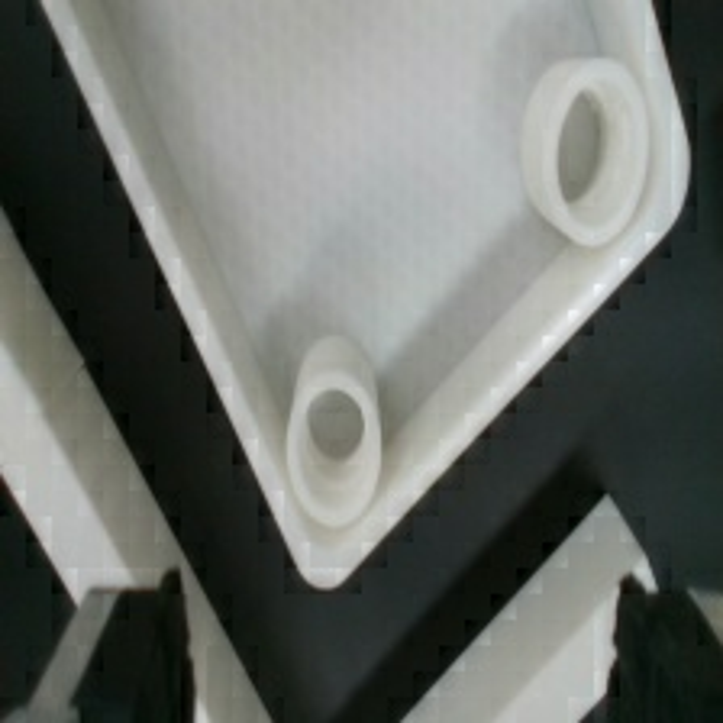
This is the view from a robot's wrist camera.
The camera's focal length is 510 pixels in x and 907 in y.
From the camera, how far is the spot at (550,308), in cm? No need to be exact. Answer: Estimated at 18 centimetres.
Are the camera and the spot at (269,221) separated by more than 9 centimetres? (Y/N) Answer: Y
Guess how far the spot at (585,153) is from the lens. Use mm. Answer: 188 millimetres.
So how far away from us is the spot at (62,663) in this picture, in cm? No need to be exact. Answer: Its depth is about 7 centimetres.
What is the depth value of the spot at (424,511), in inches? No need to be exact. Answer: Maybe 8 inches.
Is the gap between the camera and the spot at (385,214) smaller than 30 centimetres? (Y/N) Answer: Y
